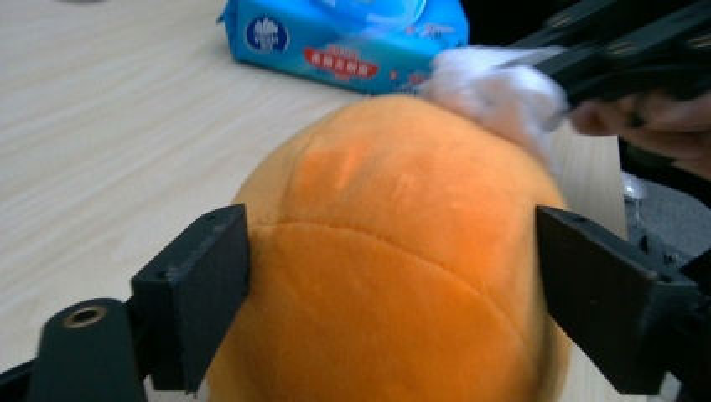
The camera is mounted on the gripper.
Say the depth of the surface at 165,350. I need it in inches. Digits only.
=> 2.5
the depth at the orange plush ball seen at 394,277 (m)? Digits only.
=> 0.080
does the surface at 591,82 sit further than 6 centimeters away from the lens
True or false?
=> true
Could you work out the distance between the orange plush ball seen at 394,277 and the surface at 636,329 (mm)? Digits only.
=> 45
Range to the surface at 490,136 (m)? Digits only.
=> 0.119
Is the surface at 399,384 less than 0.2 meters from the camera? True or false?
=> true
